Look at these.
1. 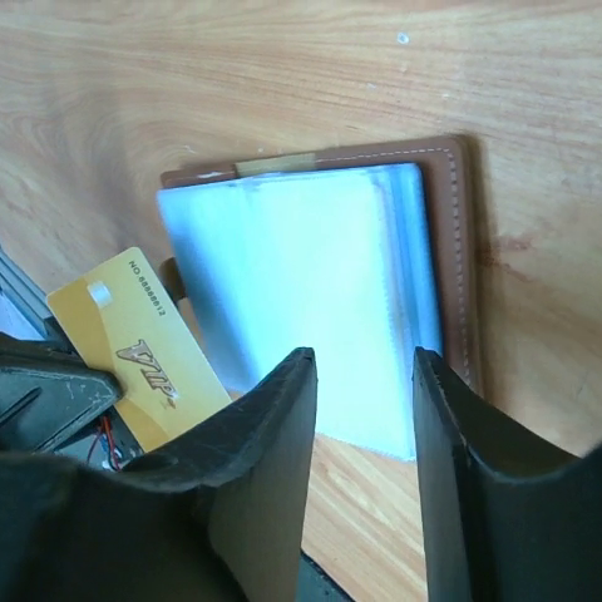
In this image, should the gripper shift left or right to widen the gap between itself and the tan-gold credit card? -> right
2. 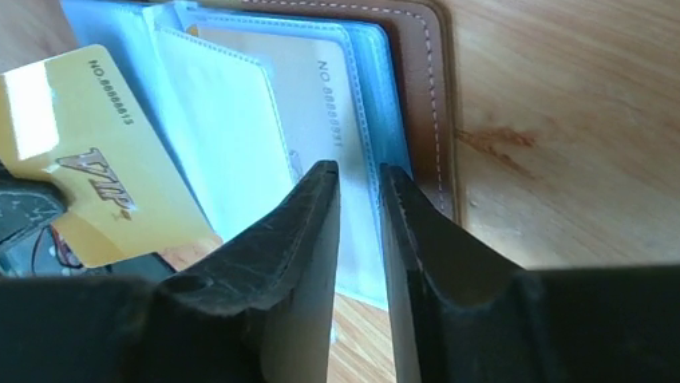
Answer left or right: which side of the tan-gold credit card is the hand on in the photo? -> right
